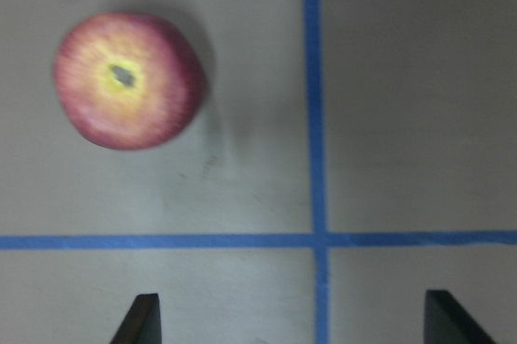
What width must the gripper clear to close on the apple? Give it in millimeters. 70 mm
